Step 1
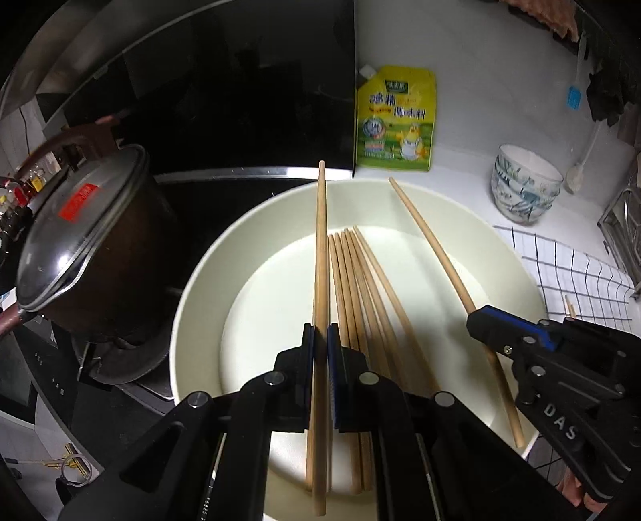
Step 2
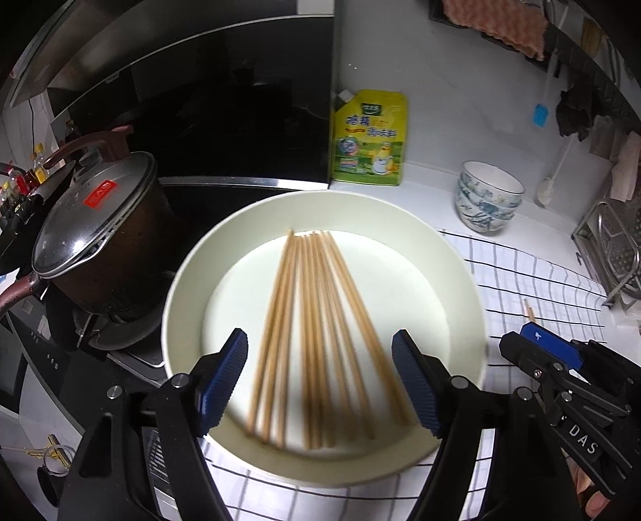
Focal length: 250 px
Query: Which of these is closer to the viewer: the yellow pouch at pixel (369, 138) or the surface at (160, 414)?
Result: The surface at (160, 414).
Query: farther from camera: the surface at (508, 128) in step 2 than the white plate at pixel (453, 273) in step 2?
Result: Yep.
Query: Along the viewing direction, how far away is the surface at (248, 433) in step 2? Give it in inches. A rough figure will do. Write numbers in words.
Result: Seven inches.
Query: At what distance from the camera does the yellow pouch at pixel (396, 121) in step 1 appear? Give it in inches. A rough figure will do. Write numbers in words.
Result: Twelve inches.
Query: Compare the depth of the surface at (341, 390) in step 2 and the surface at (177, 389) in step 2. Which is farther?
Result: The surface at (341, 390) in step 2.
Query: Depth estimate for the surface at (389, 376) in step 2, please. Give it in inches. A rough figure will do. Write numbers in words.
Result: Eight inches.
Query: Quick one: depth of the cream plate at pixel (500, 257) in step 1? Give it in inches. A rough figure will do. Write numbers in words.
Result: Seven inches.
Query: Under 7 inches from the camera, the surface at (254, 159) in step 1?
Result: Nope.
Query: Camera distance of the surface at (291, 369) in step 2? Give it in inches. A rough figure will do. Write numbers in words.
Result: Eight inches.
